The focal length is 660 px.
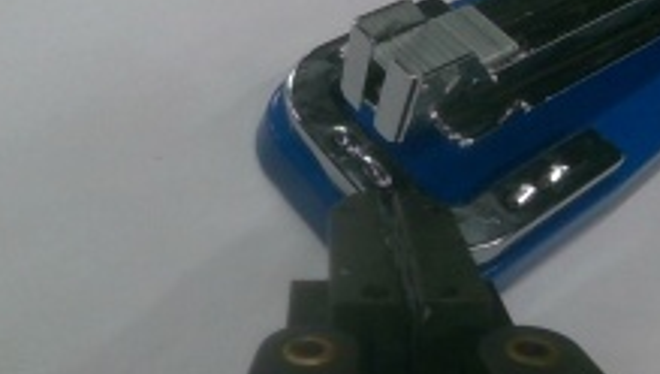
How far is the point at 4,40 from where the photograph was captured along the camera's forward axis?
145mm

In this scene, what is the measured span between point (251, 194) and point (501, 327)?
0.219 ft

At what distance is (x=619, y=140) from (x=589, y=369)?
66 millimetres

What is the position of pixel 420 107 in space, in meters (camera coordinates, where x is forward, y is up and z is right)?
(0.088, 0.011, 0.012)

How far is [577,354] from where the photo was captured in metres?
0.067

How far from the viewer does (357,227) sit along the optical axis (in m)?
0.091

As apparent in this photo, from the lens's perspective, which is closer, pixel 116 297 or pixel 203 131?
pixel 116 297

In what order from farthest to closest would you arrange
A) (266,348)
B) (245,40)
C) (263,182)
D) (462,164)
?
(245,40) > (263,182) > (462,164) > (266,348)

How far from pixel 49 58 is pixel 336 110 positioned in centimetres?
7.7

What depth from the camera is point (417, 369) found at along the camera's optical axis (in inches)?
2.86

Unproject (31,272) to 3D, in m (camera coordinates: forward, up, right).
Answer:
(0.113, -0.015, -0.052)

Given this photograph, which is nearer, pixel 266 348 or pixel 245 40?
pixel 266 348

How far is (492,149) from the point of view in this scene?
10.2 cm

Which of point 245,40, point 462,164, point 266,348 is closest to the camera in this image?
point 266,348

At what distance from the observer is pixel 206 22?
155 mm

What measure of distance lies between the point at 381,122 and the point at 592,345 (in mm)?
60

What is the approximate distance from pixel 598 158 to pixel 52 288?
0.098 metres

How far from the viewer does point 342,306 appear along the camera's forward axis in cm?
7.5

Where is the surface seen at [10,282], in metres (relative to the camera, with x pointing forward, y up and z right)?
(0.112, -0.017, -0.056)

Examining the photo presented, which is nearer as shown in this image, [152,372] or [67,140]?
[152,372]

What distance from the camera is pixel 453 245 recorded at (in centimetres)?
8.4

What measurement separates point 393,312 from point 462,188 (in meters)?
0.032

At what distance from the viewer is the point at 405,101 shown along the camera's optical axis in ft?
0.291
